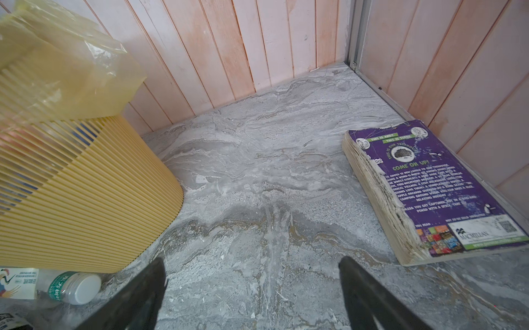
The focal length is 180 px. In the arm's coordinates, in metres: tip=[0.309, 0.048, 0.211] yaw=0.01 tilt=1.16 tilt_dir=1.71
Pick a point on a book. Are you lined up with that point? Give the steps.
Book: pixel (443, 219)
Where the gripper would land if lowered straight down: (293, 298)
Gap right in the image ≈ 0.196 m
Gap up in the image ≈ 0.068 m
Image right, in the arm's axes = (cos(yaw), sin(yaw)) = (cos(0.01), sin(0.01)) = (1.000, 0.010)
Image up, in the arm's axes = (-sin(yaw), cos(yaw)) = (-0.010, 1.000)
Move = gap right * image right + gap up * image up = 0.196 * (1.000, 0.010) + 0.068 * (-0.010, 1.000) = (0.195, 0.070) m
New position = tip + move = (0.309, 0.048) + (0.195, 0.070) = (0.504, 0.118) m
Distance to move = sqrt(0.195^2 + 0.070^2) = 0.207 m
Lined up (within 0.02 m)? 0.207 >= 0.02, so no
